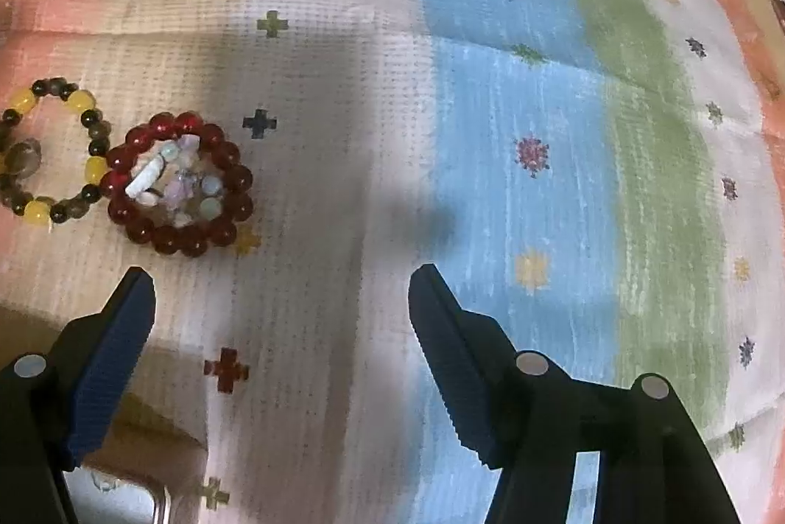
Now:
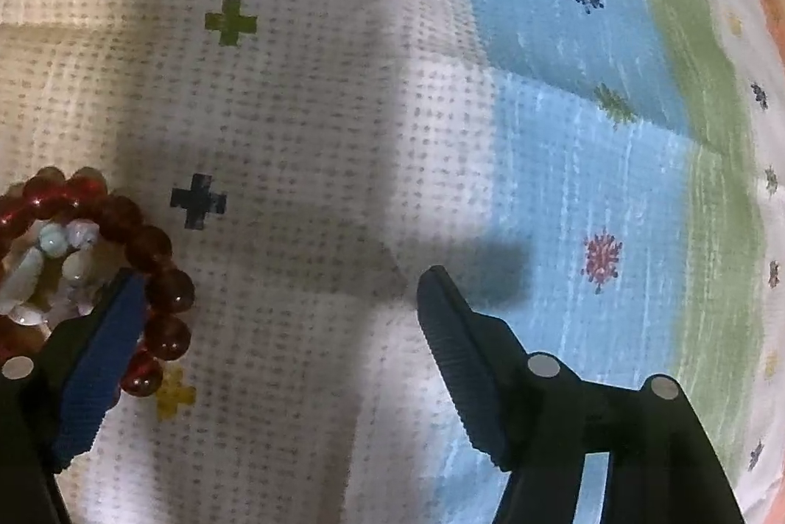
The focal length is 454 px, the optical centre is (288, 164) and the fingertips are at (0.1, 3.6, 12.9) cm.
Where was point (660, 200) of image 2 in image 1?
[578, 117]
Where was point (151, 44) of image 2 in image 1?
[225, 39]
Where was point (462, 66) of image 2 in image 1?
[410, 36]
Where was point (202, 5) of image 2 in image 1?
[254, 15]
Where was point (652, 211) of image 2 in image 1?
[571, 124]
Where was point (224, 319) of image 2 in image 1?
[279, 188]
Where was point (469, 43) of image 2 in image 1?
[417, 24]
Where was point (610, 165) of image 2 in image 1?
[527, 91]
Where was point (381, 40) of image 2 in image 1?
[360, 27]
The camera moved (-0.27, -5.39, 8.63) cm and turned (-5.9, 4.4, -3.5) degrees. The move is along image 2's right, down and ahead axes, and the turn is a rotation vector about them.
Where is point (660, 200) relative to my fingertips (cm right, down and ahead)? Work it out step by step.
In image 1: (578, 117)
Lens distortion: too large to triangulate
Depth by eye ≈ 13.9 cm
Right of the camera ≈ 15.2 cm
Down from the camera ≈ 1.5 cm
From the fingertips = (right, down, depth) - fingertips = (15.2, 1.5, 13.9) - (0.1, 3.6, 12.9) = (15.1, -2.1, 1.0) cm
Would the fingertips close on that exact spot? no
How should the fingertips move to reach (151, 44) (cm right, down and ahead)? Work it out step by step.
In image 1: (225, 39)
Lens distortion: small
With the camera's turn undone = (225, 39) rotated by (5.9, -4.4, 3.5) degrees = (196, -20)
Disparity in y = -20 - 44 = -64 px
Pixels from centre = -20 - 164 = -184 px
Depth = (focal length * move down - pixels from centre * move ahead) / disparity = (454 * (-5.39) - (-184) * 8.63) / (-64) = (-2447.06 - (-1587.92)) / (-64) = -859.14 / (-64) = 13.4 cm
Right of the camera ≈ -4.3 cm
Down from the camera ≈ -3.8 cm
From the fingertips = (right, down, depth) - fingertips = (-4.3, -3.8, 13.4) - (0.1, 3.6, 12.9) = (-4.4, -7.4, 0.5) cm
Would the fingertips close on that exact spot? no
